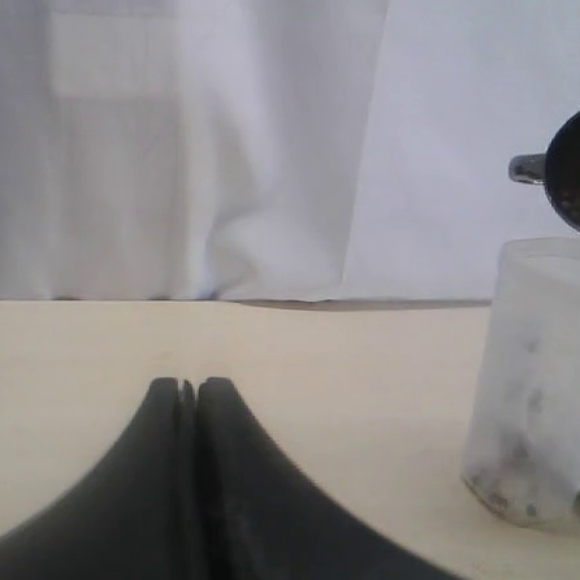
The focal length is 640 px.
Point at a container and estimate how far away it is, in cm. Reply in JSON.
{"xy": [550, 358], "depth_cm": 34.5}
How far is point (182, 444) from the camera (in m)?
0.091
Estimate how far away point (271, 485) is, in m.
0.079
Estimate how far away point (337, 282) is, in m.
0.677
